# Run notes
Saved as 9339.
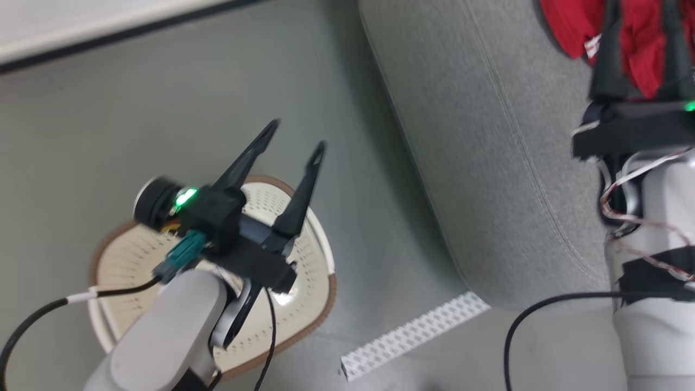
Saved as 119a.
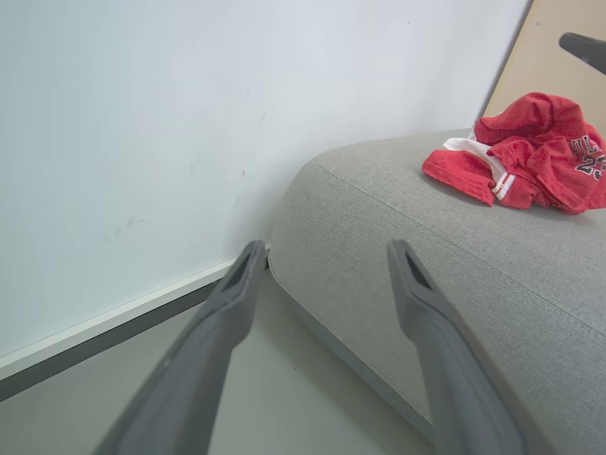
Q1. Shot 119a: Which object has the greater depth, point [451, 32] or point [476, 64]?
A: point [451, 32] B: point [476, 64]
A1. B: point [476, 64]

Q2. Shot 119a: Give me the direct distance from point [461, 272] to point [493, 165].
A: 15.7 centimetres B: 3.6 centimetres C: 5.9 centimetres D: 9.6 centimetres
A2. A: 15.7 centimetres

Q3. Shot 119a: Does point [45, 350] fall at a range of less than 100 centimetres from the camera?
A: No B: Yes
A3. B: Yes

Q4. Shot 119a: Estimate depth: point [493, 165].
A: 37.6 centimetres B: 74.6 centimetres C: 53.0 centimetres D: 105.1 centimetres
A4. A: 37.6 centimetres

